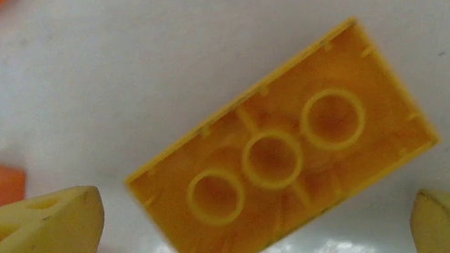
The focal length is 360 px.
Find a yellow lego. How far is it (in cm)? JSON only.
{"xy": [330, 123], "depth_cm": 8.2}
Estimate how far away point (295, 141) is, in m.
0.080
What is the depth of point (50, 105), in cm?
10.7
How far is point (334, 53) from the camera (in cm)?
7.9
